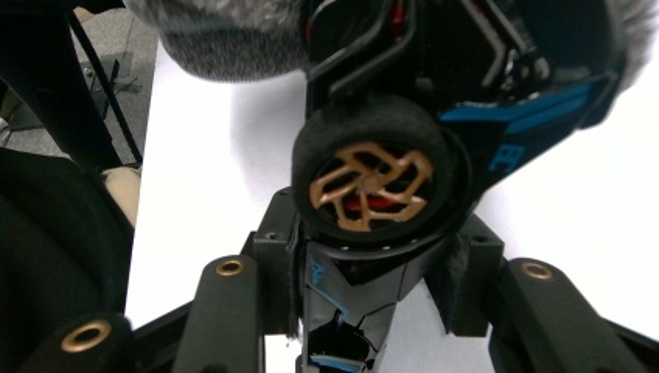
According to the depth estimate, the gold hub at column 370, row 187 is 6.0 centimeters from the camera.
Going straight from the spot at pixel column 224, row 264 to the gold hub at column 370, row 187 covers 3.4 centimeters.
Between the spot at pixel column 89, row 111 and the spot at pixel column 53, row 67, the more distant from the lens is the spot at pixel column 89, row 111.
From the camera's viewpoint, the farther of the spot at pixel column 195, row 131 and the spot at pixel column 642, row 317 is the spot at pixel column 195, row 131.
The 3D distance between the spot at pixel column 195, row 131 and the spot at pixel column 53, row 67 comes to 24.7 centimeters.
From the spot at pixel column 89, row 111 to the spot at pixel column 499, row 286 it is 48.1 centimeters.
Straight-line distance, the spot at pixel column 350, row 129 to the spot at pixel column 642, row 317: 18.6 centimeters.
